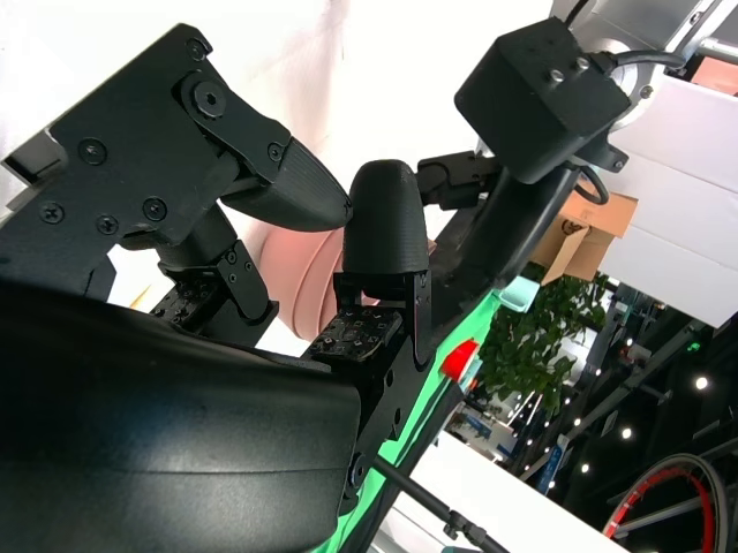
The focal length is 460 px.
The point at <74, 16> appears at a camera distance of 174 millimetres.
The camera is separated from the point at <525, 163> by 189 millimetres.
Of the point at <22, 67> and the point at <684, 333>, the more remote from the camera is the point at <684, 333>.
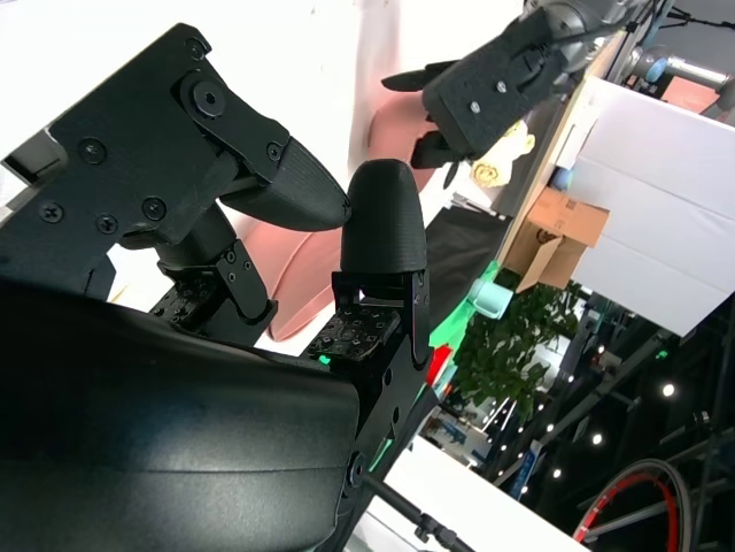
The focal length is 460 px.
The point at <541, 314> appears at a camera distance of 3568 millimetres.
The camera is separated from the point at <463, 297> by 1035 millimetres.
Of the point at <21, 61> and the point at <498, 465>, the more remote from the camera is the point at <498, 465>.
